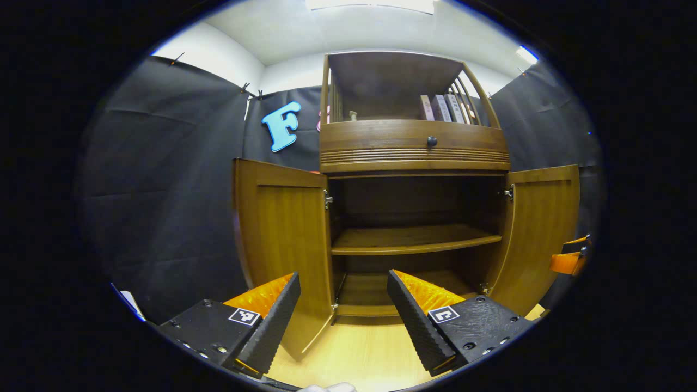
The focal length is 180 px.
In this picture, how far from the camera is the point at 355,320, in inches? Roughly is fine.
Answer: It's roughly 19 in from the lens.
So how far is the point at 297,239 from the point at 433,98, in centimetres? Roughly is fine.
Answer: I'd say 79 cm.
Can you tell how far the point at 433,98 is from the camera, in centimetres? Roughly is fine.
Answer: It's roughly 57 cm from the lens.
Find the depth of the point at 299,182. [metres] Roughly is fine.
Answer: About 0.29 m from the camera.
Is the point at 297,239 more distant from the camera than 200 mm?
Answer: yes
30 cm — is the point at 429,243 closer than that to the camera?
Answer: no
